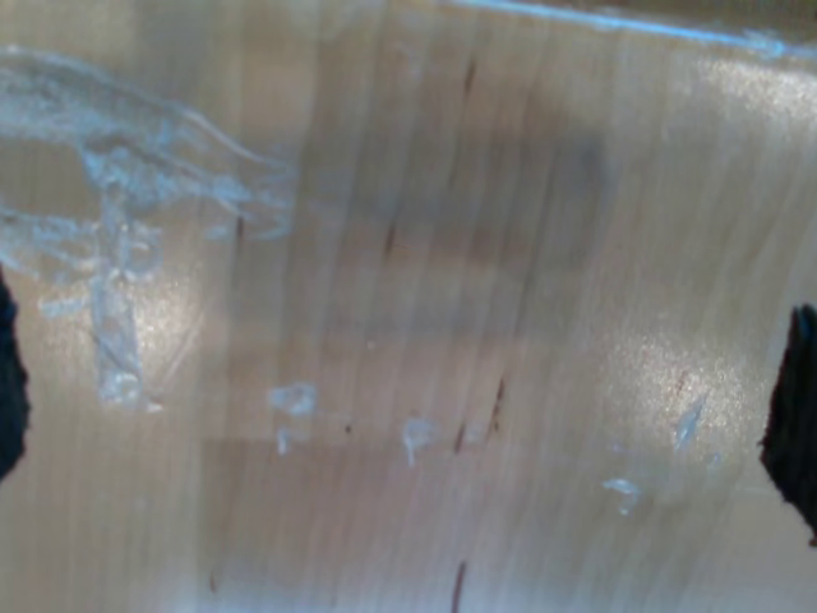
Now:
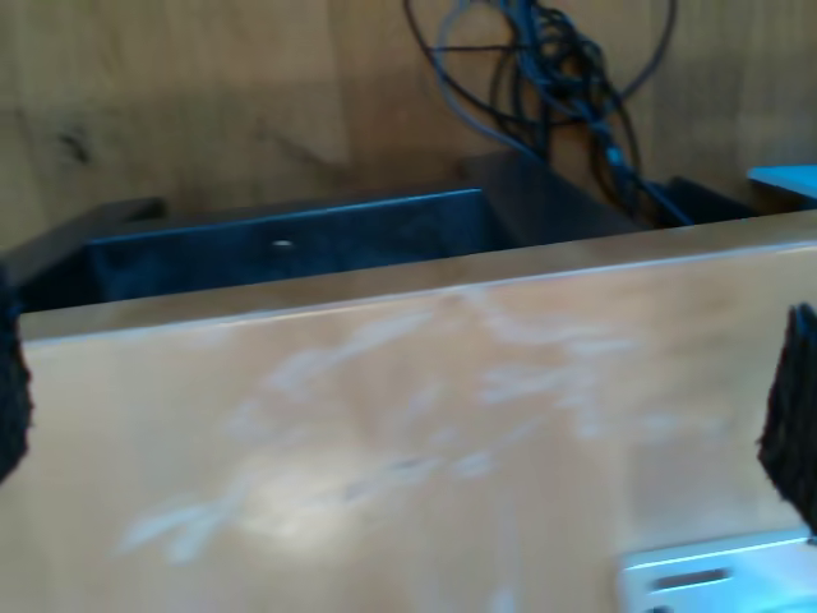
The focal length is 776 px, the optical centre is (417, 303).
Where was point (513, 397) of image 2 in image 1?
out of view
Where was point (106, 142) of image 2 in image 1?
out of view
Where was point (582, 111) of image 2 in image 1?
out of view
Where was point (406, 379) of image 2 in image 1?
out of view
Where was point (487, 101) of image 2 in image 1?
out of view
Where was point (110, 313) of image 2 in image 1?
out of view
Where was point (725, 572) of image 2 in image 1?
out of view
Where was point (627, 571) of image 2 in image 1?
out of view
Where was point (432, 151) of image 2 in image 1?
out of view
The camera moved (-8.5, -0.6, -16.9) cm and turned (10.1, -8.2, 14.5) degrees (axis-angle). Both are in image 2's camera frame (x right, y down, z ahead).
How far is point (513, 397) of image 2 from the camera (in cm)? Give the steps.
Match in image 1: out of view, so can't triangulate
Depth ~ 28.0 cm
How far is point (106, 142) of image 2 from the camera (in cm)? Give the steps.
Match in image 1: out of view, so can't triangulate
Depth ~ 53.1 cm
